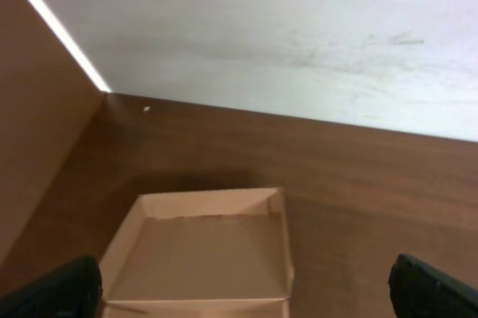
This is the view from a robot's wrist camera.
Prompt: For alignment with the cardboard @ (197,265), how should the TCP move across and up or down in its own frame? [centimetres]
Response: 6.1 cm left, 19.3 cm down

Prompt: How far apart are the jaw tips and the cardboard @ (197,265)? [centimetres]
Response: 28.1 cm

